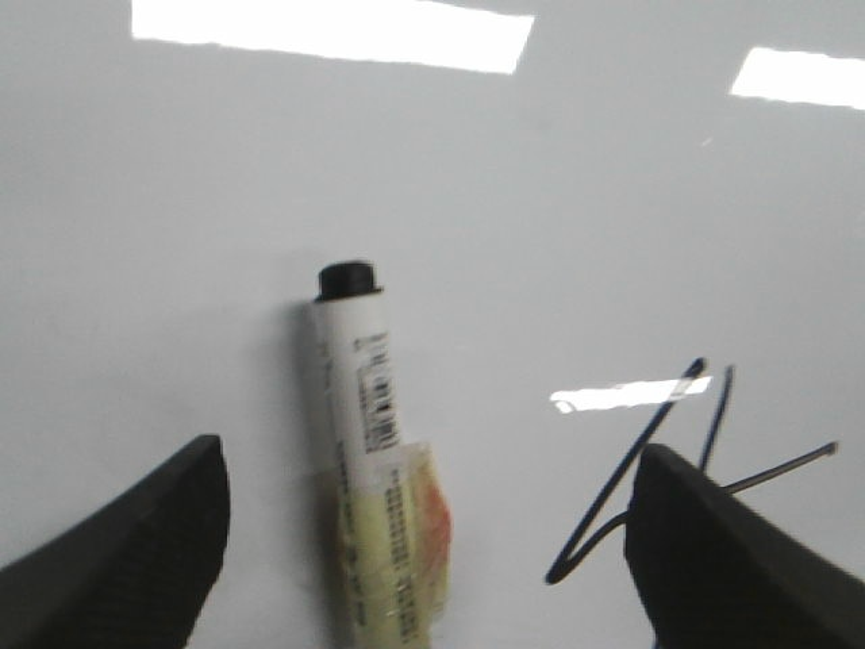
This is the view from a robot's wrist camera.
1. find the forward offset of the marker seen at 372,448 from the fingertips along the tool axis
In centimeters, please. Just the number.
3.2
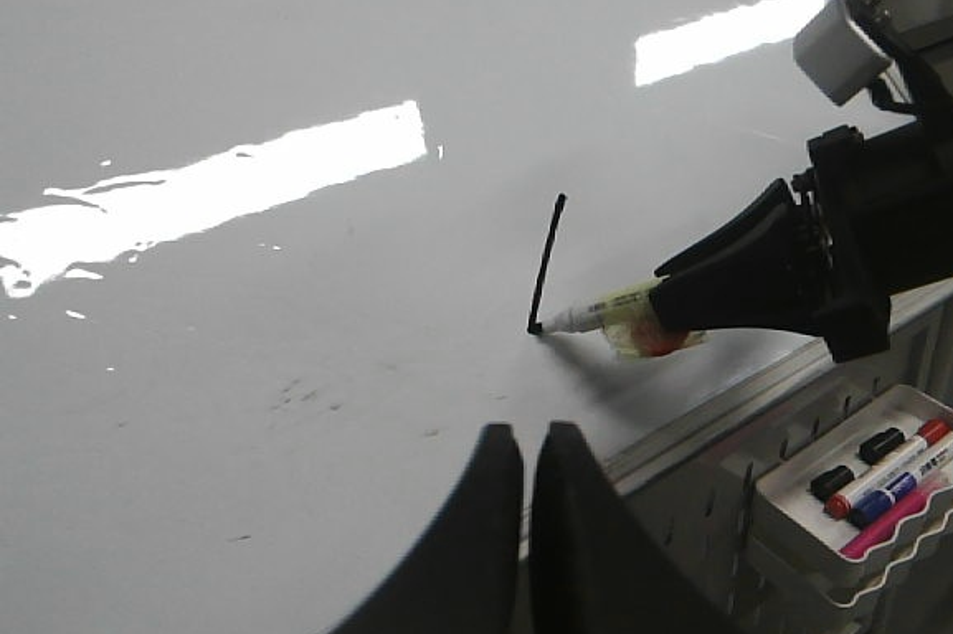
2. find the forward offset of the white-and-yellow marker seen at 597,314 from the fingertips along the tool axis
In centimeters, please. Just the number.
24.6
